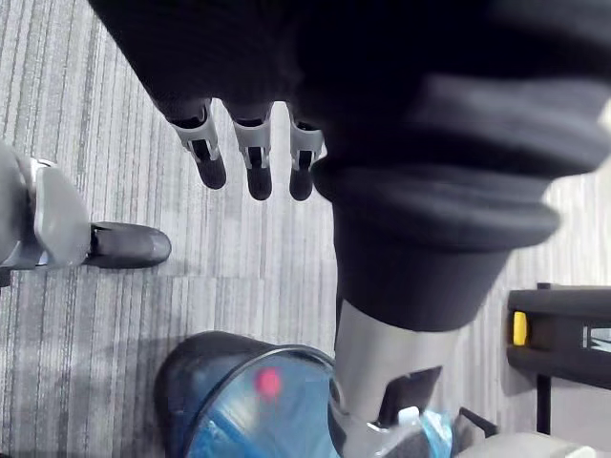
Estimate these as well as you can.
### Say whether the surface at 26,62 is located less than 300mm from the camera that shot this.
No

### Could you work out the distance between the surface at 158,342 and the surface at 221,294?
124mm

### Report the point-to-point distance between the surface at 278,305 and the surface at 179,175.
316mm

